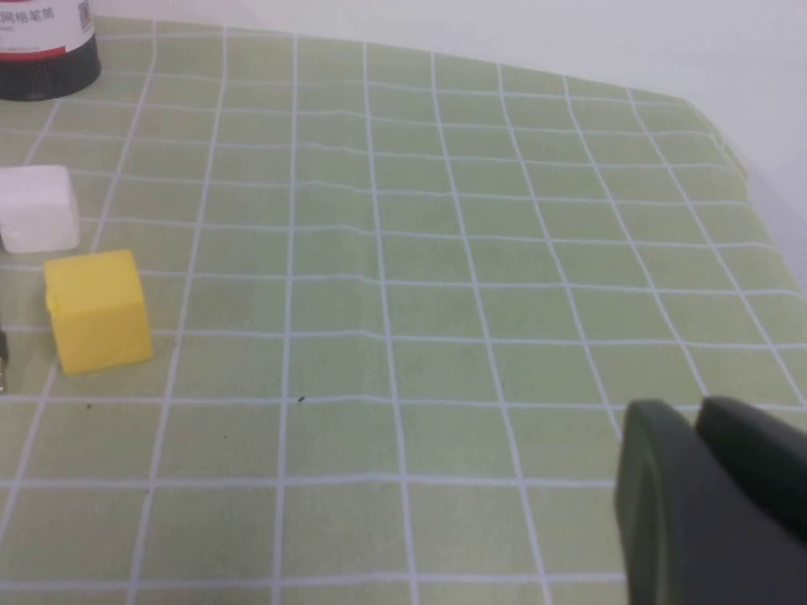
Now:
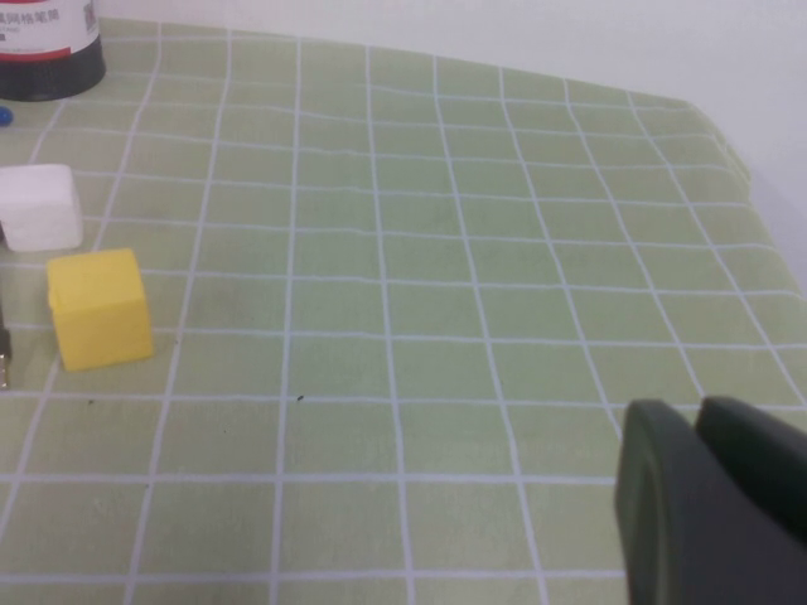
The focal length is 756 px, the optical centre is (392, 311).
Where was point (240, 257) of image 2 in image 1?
[238, 258]
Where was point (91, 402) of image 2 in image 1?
[90, 406]
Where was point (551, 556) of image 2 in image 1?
[554, 559]
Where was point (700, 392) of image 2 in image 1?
[703, 392]
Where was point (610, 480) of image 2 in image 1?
[611, 483]
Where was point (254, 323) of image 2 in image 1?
[253, 324]
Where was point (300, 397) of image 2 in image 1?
[301, 399]
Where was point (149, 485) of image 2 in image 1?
[149, 490]
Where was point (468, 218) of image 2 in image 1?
[467, 217]
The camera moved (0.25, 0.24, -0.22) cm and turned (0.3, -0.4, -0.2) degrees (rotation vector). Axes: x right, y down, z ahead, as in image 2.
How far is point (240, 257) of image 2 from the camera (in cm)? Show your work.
In image 1: (238, 258)
Lens distortion: small
With the camera's turn undone = (238, 258) rotated by (-0.3, 0.4, 0.2) degrees = (244, 262)
Shift in y = 262 - 257 = 5 px, too small to triangulate
Estimated depth ≈ 39.6 cm
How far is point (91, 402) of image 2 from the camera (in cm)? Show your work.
In image 1: (90, 406)
Lens distortion: small
With the camera's turn undone = (90, 406) rotated by (-0.3, 0.4, 0.2) degrees = (96, 409)
Shift in y = 409 - 402 = 7 px, too small to triangulate
Estimated depth ≈ 31.5 cm
